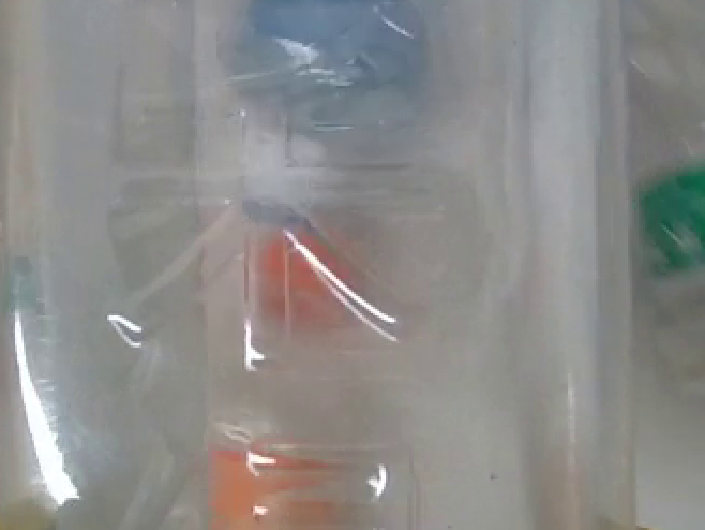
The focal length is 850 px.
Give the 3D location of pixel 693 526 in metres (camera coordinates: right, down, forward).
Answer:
(0.093, 0.071, 0.236)

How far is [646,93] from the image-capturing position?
9.35 inches

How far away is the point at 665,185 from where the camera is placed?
0.743 ft

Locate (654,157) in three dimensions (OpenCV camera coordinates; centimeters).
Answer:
(8.2, -2.9, 23.2)

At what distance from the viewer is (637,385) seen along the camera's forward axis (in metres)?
0.25

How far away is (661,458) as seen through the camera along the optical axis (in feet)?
0.80

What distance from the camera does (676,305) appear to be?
0.22m

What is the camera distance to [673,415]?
0.811ft

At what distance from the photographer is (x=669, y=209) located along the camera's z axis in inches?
8.83

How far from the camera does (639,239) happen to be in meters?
0.23

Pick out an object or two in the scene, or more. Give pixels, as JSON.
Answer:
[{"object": "clear bottle", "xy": [301, 269]}]
